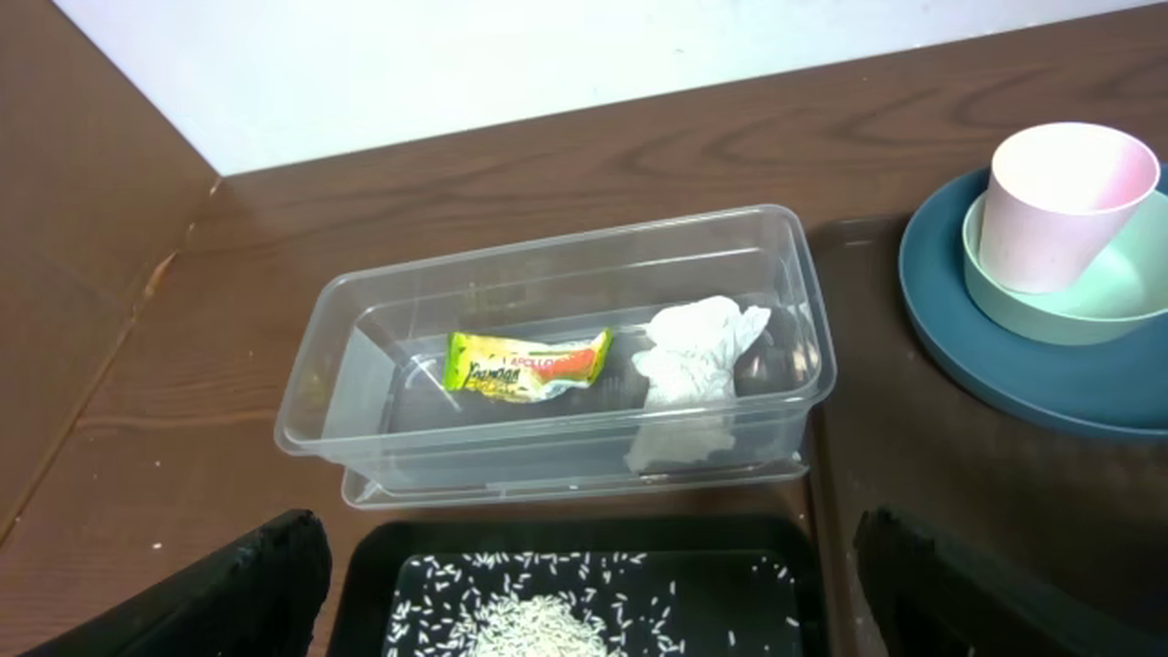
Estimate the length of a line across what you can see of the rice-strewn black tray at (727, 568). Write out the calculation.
True size ≈ 28.0 cm
Edges: (345, 586), (820, 586)
Apparent size = 820 - 345 = 475 px
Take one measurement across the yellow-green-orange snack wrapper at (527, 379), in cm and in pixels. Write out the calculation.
True size ≈ 4.5 cm
Edges: (527, 342), (528, 402)
Apparent size = √((528 - 527)² + (402 - 342)²) = 60 px
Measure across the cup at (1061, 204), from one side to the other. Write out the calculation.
True size ≈ 7.6 cm
Edges: (997, 148), (1105, 243)
Apparent size = √((1105 - 997)² + (243 - 148)²) = 144 px
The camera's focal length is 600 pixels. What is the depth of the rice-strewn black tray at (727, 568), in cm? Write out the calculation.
Distance = focal length · true size / apparent size = 600 · 28.0 / 475 = 35.4 cm
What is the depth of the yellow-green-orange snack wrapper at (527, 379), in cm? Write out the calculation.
Distance = focal length · true size / apparent size = 600 · 4.5 / 60 = 45.0 cm
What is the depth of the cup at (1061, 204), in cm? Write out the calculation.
Distance = focal length · true size / apparent size = 600 · 7.6 / 144 = 31.7 cm
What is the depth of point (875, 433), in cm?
36.3
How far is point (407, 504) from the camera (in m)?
0.41
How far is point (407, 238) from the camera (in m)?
0.58
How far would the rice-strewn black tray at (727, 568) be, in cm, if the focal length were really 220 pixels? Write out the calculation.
Distance = focal length · true size / apparent size = 220 · 28.0 / 475 = 13.0 cm
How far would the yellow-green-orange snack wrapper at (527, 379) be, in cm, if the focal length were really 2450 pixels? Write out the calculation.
Distance = focal length · true size / apparent size = 2450 · 4.5 / 60 = 183.8 cm
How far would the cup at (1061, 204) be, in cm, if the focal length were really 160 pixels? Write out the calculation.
Distance = focal length · true size / apparent size = 160 · 7.6 / 144 = 8.4 cm
